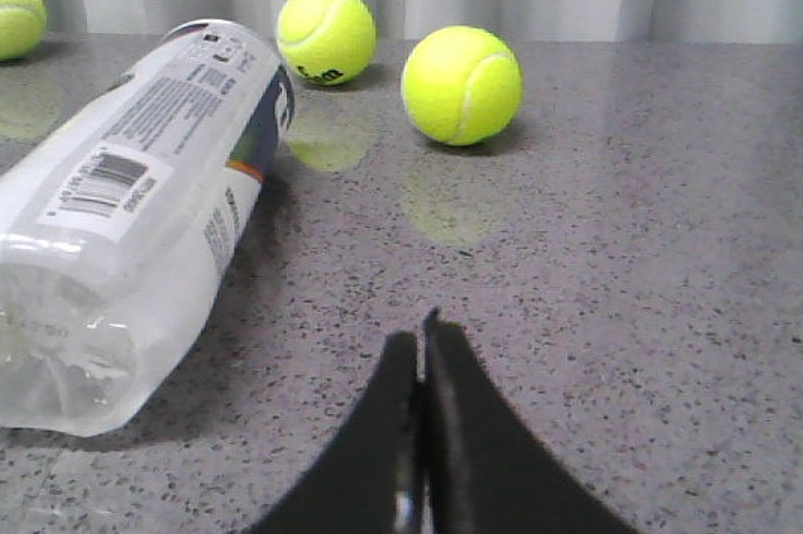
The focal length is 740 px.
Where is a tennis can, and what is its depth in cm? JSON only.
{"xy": [117, 222], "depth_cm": 20.0}
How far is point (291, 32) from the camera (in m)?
0.487
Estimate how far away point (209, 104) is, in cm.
27.8
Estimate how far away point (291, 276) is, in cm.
28.9
